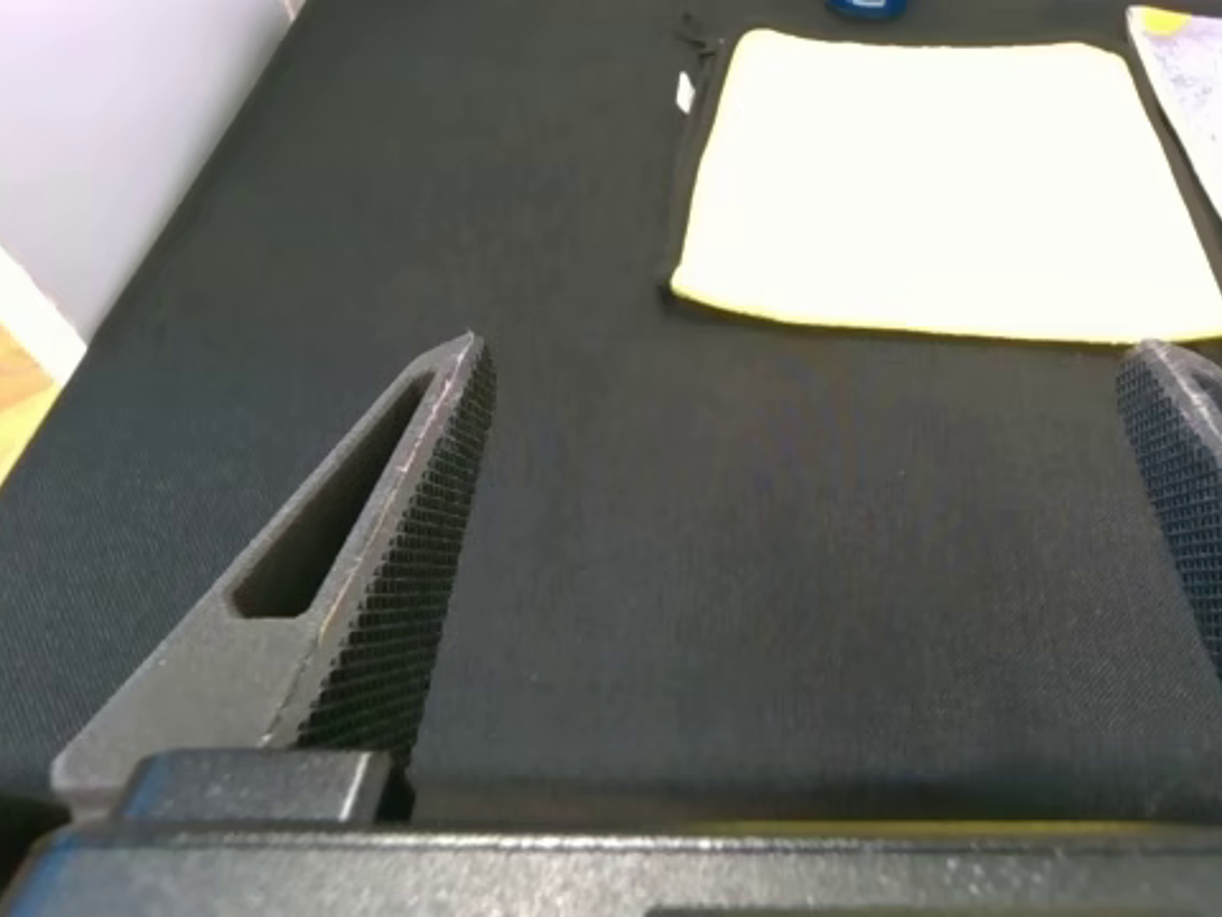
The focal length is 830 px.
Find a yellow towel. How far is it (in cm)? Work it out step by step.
Location: (948, 177)
Edges: (697, 177), (1181, 197)
Size in pixels = √((1181 − 697)² + (197 − 177)²) = 484 px
Real size ≈ 29.6 cm
Distance = focal length × real size / size in pixels = 830 × 29.6 / 484 = 50.8 cm
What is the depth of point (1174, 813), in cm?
28.4
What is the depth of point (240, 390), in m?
0.393
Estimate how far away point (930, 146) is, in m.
0.527
